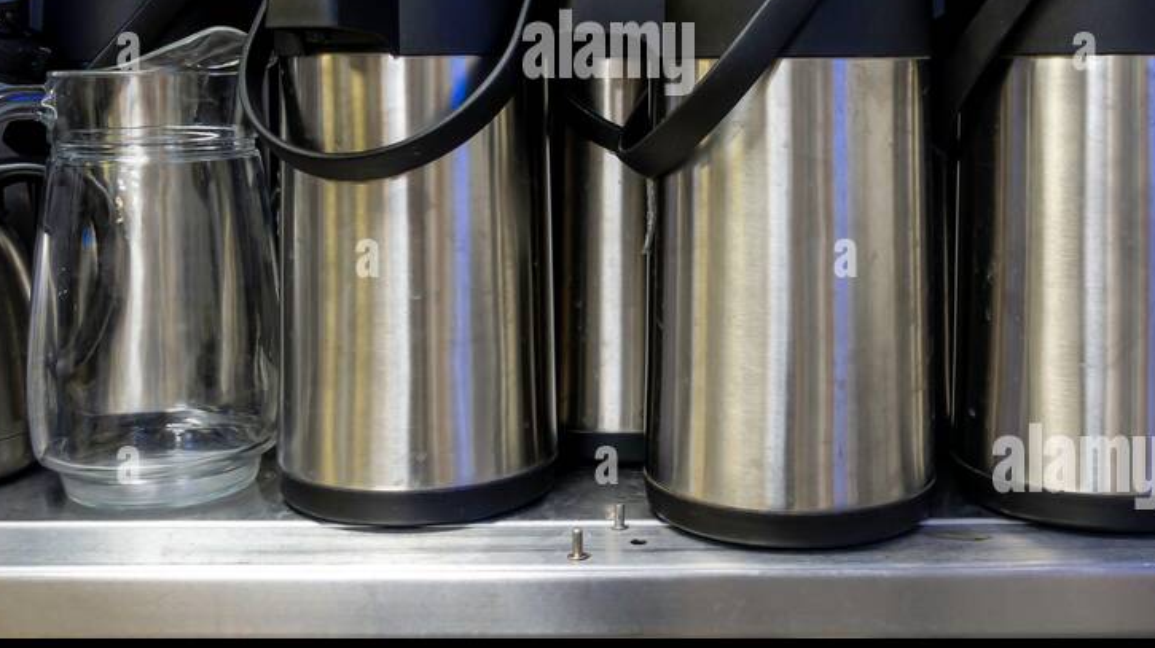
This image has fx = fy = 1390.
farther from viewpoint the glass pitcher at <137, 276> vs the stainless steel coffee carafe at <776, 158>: The glass pitcher.
